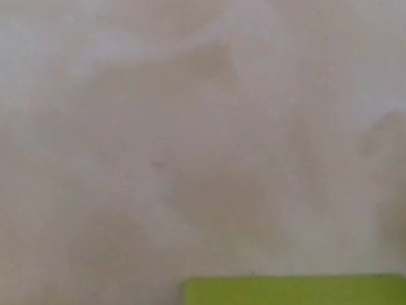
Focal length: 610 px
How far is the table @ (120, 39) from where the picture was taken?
about 7.4 cm
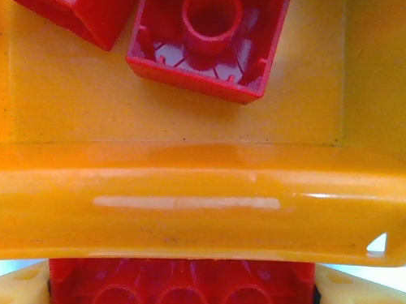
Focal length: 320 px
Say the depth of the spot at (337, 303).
about 6.9 cm
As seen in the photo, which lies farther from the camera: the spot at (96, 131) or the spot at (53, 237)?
the spot at (96, 131)
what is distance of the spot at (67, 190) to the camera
about 5.4 cm
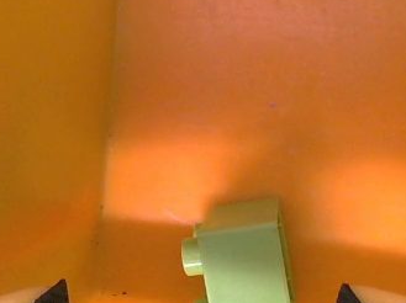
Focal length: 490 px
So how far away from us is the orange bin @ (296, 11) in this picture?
about 14.0 cm
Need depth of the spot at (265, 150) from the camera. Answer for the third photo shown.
about 14.4 cm
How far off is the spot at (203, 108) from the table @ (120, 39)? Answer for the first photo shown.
about 1.3 cm
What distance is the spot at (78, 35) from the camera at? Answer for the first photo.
about 7.4 cm
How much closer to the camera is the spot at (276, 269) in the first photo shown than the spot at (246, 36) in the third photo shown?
5.9 cm
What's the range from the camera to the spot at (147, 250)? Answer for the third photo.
about 15.2 cm
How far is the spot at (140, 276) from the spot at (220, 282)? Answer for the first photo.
about 1.1 cm
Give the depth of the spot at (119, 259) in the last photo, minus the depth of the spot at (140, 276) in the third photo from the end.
7.0 cm
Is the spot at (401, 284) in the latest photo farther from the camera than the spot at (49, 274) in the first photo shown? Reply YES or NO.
YES
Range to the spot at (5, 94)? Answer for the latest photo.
about 9.6 cm
